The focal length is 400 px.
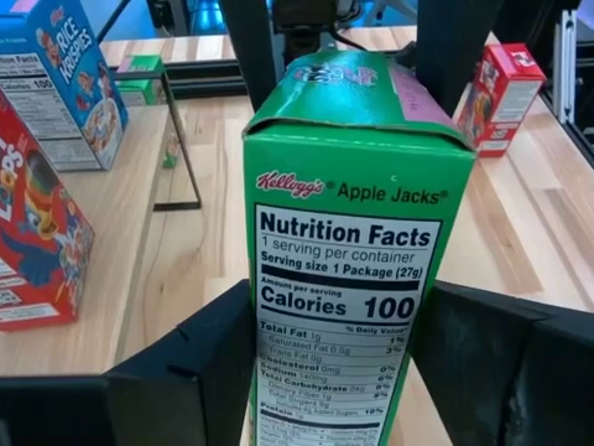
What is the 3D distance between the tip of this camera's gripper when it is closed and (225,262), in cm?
34.8

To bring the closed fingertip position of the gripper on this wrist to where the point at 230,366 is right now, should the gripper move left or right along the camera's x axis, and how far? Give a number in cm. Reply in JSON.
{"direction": "left", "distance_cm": 2.1}

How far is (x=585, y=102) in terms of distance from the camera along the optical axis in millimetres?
694

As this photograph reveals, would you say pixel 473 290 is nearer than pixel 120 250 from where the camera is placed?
Yes

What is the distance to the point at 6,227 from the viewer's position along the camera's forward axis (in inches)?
7.31

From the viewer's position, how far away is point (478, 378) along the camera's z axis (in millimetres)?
69

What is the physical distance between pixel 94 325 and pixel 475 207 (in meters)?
0.43

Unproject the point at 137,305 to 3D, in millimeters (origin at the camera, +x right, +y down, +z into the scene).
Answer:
(-166, 86, 413)

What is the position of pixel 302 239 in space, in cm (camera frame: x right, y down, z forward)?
(0.1, 0.4, 8.5)

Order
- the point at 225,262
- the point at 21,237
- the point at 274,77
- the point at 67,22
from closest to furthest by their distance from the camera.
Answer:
the point at 274,77
the point at 21,237
the point at 67,22
the point at 225,262

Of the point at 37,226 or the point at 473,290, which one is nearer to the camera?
the point at 473,290

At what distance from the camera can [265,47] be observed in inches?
4.09

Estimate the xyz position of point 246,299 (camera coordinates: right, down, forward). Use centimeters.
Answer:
(-1.1, 1.7, 9.0)

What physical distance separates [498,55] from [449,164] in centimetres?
48.4

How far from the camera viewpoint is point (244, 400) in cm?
8.3

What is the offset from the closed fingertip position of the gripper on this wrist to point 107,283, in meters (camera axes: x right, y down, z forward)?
(-0.133, 0.019, 0.149)

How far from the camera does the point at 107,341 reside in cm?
23.5

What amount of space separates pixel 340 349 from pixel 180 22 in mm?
2214

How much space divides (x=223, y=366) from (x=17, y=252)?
17.6 centimetres

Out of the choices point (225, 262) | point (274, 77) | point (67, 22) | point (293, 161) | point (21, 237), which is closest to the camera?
point (293, 161)

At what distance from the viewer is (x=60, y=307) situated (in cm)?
22.6

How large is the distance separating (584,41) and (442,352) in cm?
81.9

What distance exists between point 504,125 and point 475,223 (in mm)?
130

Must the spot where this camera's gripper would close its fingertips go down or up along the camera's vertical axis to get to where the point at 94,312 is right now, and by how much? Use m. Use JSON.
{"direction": "down", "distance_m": 0.036}

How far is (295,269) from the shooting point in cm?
8.9

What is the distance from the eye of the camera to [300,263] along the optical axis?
88mm

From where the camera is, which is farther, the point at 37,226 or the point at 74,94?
the point at 74,94
